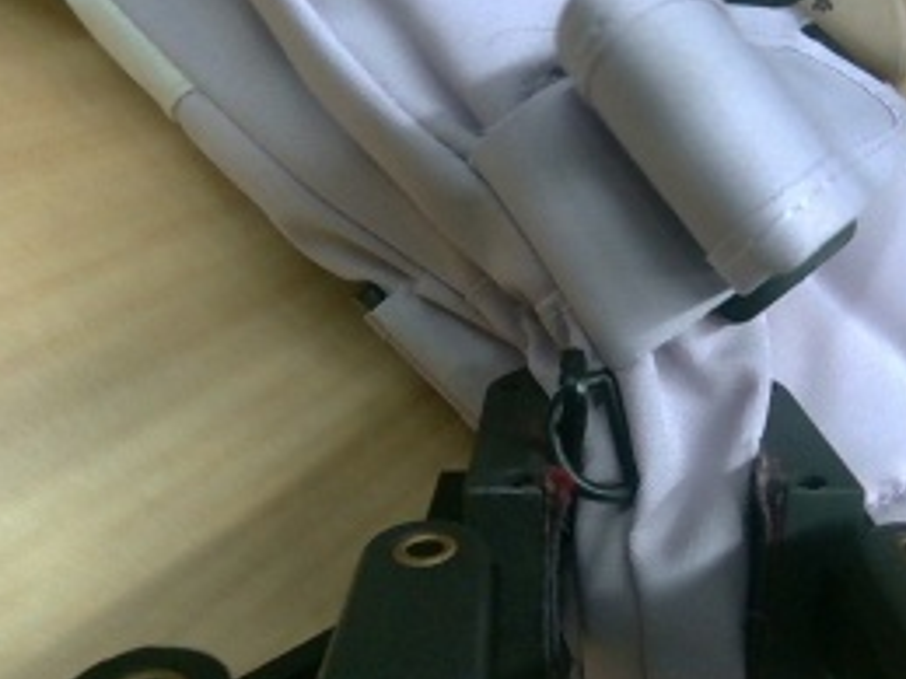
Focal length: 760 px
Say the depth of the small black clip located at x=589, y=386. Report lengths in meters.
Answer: 0.089 meters.
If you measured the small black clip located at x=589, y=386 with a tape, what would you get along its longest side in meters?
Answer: 0.018 meters.
